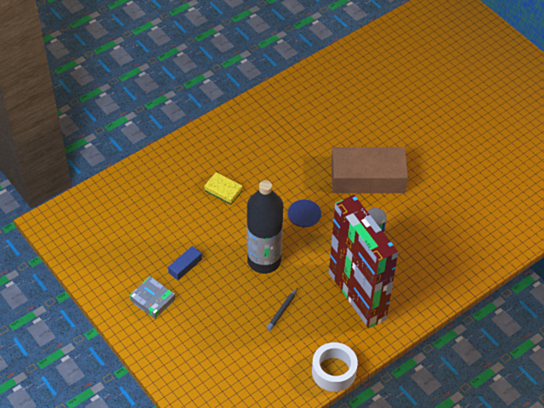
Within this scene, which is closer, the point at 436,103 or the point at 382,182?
the point at 382,182

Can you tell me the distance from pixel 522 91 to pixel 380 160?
53.6cm

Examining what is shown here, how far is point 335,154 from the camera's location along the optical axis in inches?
126.27

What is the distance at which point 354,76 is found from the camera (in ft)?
11.383

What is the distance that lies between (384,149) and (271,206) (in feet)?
1.627

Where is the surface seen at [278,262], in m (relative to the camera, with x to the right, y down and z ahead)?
(0.016, 0.148, 3.047)

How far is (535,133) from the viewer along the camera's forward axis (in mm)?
3348

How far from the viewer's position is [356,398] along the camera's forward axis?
3.875 m

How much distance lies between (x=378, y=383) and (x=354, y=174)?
39.46 inches

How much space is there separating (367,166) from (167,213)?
0.545m

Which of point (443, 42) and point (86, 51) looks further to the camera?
point (86, 51)

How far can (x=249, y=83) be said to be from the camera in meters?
4.688

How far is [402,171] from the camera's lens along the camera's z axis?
3.176m

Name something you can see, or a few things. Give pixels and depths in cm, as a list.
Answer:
- box (362,261): 281.6 cm

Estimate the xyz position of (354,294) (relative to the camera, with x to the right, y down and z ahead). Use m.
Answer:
(0.202, 0.223, 2.957)

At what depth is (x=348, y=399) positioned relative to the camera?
387.1 cm

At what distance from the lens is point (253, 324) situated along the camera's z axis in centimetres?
296.6

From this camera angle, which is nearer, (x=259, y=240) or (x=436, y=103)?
(x=259, y=240)
